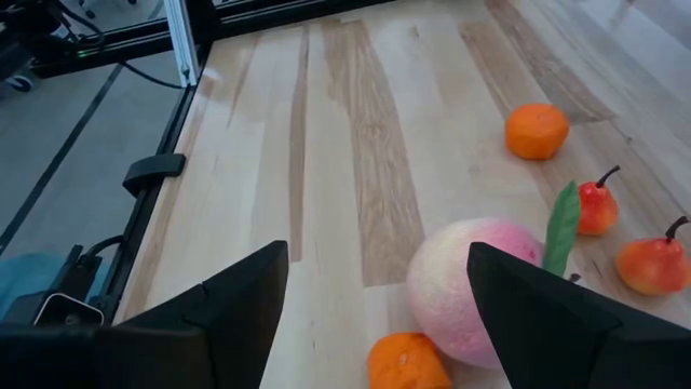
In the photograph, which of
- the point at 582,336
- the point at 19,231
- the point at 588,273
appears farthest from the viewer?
the point at 19,231

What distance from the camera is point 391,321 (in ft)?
0.706

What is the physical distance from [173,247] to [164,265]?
0.015 meters

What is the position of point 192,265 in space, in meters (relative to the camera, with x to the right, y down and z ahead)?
(-0.119, 0.052, 0.268)

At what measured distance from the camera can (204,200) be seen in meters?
0.308

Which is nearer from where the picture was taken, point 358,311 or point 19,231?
point 358,311

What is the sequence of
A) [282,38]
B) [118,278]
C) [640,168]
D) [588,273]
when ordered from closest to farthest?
[588,273], [640,168], [118,278], [282,38]

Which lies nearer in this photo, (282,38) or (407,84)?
(407,84)

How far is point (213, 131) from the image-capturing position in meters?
0.369

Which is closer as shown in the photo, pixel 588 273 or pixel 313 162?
pixel 588 273

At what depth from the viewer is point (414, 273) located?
17.7cm

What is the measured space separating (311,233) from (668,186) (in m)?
0.249

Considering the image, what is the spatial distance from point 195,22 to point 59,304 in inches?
15.64

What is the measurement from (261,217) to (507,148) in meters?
0.206

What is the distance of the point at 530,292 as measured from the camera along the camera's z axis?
0.249ft

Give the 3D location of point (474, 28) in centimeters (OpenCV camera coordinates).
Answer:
(14.4, -19.2, 39.7)

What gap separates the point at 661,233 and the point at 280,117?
0.321 metres

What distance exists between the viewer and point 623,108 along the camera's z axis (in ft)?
0.932

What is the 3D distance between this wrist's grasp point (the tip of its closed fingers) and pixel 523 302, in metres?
0.042

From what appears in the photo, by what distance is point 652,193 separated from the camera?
0.768 feet

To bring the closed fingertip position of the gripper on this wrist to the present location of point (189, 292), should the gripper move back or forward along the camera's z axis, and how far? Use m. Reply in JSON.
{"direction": "back", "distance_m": 0.038}

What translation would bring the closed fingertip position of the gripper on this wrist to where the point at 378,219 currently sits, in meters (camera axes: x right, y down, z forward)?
(0.012, -0.002, 0.154)

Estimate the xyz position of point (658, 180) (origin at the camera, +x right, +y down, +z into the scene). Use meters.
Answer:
(0.213, -0.011, 0.239)

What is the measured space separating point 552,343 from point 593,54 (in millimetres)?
365

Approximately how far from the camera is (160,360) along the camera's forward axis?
0.047 metres

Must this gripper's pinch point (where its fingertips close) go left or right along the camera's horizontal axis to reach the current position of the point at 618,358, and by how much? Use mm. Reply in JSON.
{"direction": "right", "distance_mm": 32}

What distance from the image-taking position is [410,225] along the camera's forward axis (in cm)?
25.4
